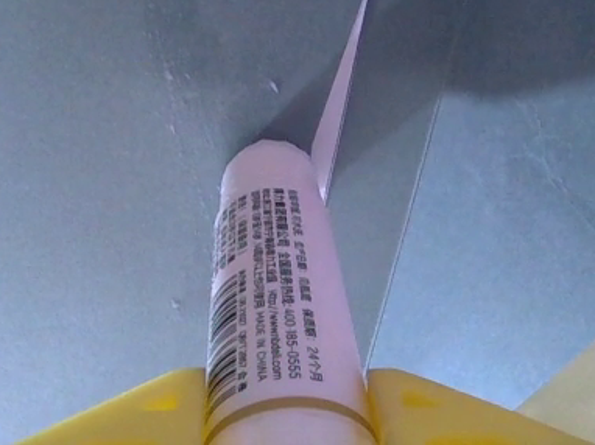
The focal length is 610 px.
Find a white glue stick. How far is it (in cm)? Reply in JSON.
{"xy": [287, 442], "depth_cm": 7.0}
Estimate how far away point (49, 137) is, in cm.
14.9
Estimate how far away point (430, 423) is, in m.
0.072
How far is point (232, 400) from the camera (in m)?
0.078
